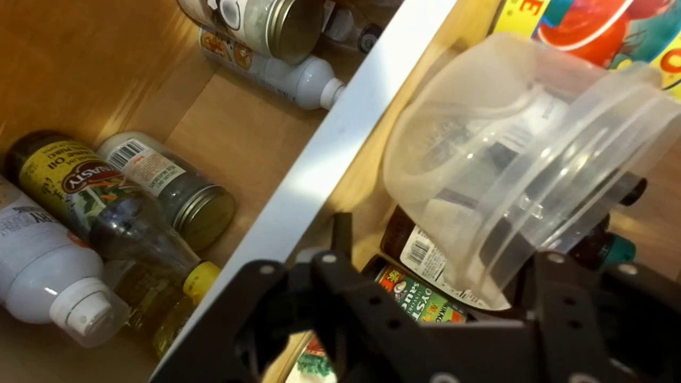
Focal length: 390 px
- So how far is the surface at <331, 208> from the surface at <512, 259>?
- Approximately 0.067 meters
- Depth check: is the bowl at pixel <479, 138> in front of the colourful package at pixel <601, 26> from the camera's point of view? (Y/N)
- Y
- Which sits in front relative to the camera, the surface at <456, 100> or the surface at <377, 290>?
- The surface at <377, 290>
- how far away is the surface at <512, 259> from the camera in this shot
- Approximately 0.135 meters
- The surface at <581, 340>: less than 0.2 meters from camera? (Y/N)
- Y
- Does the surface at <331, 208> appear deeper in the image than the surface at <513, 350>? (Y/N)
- Y
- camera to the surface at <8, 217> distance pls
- Approximately 0.256 meters
